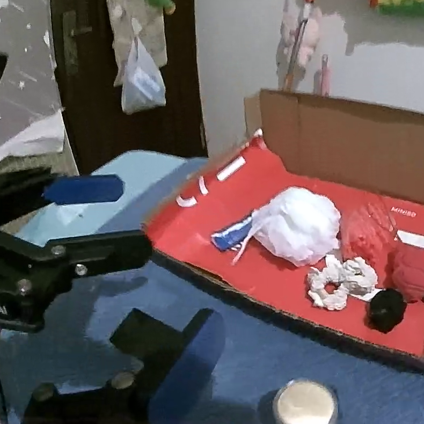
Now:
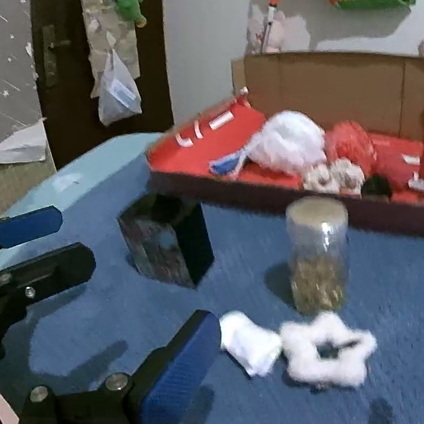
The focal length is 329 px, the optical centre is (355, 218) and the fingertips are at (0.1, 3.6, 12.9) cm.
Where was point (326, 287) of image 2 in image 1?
out of view
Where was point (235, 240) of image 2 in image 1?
[233, 352]
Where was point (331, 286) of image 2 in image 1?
out of view
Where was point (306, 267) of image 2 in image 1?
out of view
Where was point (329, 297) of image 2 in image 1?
out of view
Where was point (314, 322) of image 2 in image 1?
out of view
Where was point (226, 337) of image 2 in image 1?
out of view
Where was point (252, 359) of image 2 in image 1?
out of view
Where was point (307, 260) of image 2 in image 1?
out of view
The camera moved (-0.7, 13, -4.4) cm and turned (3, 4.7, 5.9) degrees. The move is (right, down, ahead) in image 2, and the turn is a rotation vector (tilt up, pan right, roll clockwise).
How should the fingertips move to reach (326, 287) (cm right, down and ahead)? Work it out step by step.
In image 1: out of view, so can't triangulate
Depth by eye ≈ 22.4 cm
Right of the camera = (x - centre x) * depth / focal length = (326 - 355) * 22.4 / 329 = -2.0 cm
Down from the camera = (y - centre y) * depth / focal length = (287 - 218) * 22.4 / 329 = 4.7 cm
Offset = (right, down, depth) - fingertips = (-2.0, 4.7, 22.4) - (0.1, 3.6, 12.9) = (-2.1, 1.1, 9.5) cm
Between the fingers? no
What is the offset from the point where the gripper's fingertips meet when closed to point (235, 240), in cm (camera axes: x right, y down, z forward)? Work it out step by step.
In image 1: (233, 352)
Lens distortion: too large to triangulate
Depth by eye ≈ 30.4 cm
Right of the camera ≈ -11.6 cm
Down from the camera ≈ 2.2 cm
Offset = (right, down, depth) - fingertips = (-11.6, 2.2, 30.4) - (0.1, 3.6, 12.9) = (-11.7, -1.4, 17.5) cm
Between the fingers? no
